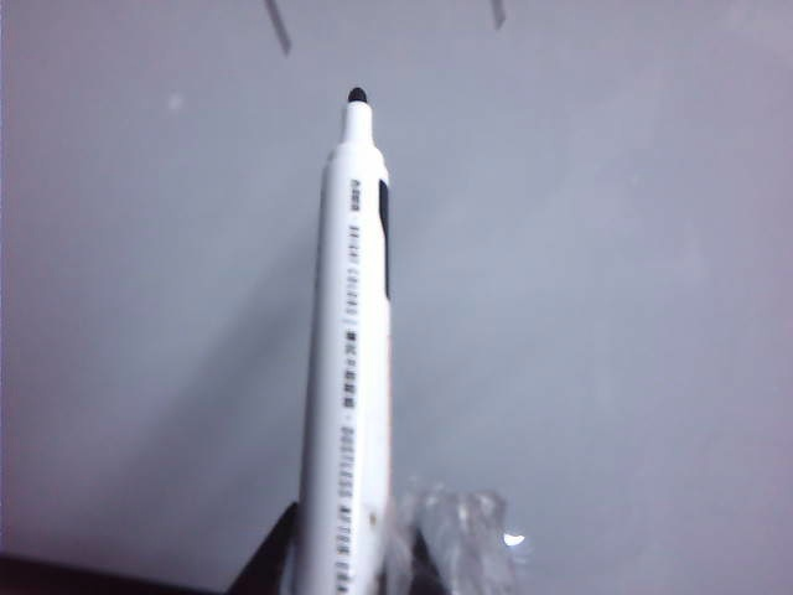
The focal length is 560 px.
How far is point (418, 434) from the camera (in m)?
0.36
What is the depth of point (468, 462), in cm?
36.6
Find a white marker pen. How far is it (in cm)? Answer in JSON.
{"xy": [350, 360], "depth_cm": 9.8}
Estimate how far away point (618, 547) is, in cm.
37.1
